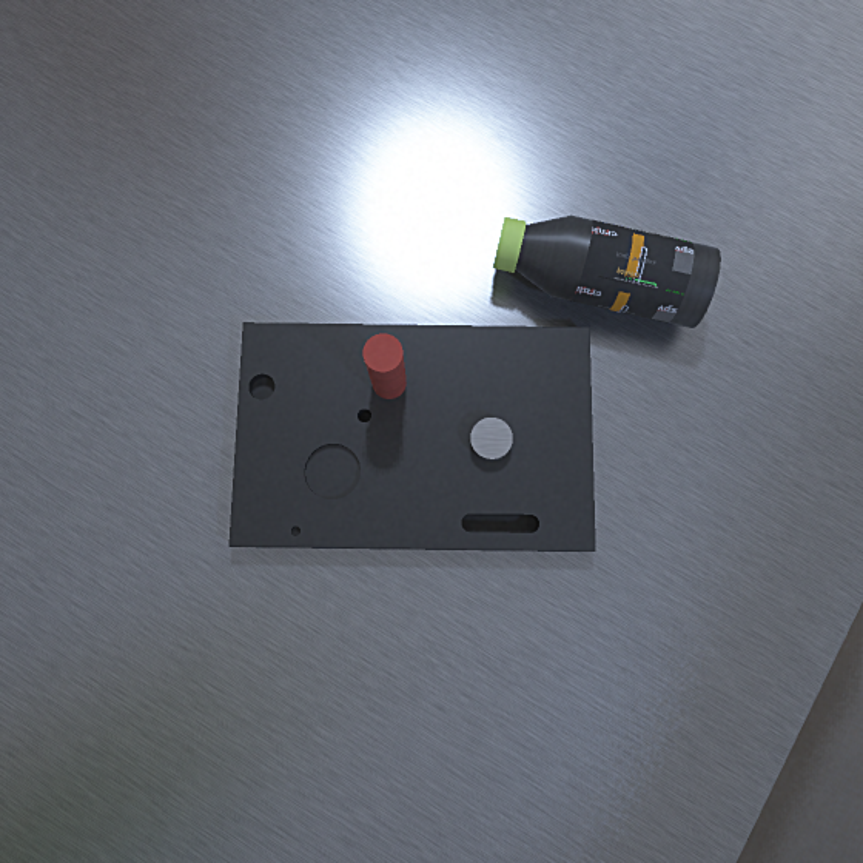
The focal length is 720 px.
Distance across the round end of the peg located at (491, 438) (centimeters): 2.4
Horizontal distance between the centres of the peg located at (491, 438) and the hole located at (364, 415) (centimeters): 7.3
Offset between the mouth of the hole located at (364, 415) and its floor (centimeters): 1.2
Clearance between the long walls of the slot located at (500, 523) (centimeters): 1.0
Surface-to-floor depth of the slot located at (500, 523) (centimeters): 1.3
